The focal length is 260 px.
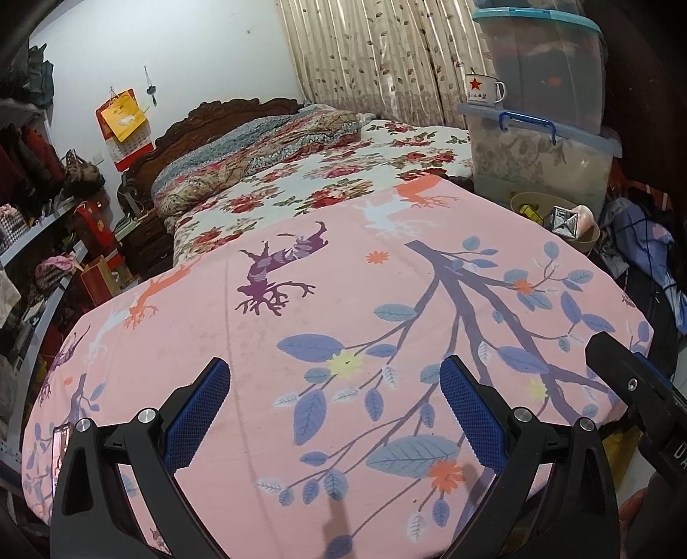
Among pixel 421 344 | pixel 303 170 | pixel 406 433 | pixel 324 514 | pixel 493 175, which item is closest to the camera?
pixel 324 514

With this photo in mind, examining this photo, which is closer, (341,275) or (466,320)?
(466,320)

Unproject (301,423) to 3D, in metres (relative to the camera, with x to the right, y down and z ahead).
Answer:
(-0.031, 0.117, 0.209)

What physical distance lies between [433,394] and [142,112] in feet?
8.297

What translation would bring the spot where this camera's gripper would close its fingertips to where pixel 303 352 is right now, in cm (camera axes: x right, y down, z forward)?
(-3.4, 3.1, 13.8)

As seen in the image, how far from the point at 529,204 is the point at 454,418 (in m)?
0.553

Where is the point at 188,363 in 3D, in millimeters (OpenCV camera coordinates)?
(-186, 93, 286)

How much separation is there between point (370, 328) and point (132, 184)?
234.1cm

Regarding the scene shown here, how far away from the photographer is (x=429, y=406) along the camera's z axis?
198 millimetres

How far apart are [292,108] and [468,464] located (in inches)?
106.20

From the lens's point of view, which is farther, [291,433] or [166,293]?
[166,293]

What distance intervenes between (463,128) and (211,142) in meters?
1.886

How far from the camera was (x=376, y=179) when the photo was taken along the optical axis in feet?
2.709

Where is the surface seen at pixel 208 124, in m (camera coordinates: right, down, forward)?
(-1.087, -1.391, 1.732)

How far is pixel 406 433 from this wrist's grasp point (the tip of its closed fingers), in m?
0.112

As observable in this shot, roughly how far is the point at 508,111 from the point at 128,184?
2427 mm

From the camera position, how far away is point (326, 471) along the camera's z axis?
0.567 feet

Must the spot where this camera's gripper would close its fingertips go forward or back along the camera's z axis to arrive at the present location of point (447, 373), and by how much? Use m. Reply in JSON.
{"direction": "back", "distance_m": 0.025}

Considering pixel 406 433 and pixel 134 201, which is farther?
pixel 134 201

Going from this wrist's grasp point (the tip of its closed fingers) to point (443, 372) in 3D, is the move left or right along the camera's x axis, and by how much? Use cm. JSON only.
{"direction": "right", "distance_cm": 4.9}

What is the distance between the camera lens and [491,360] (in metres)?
0.212

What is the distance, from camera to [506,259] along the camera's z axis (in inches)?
12.16

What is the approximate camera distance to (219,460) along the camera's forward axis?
18.8 centimetres

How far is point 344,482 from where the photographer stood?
164 mm

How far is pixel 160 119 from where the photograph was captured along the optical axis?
149.3 centimetres

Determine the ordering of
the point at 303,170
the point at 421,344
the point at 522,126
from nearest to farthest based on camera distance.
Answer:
1. the point at 421,344
2. the point at 522,126
3. the point at 303,170

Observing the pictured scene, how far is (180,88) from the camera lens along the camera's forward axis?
1.447m
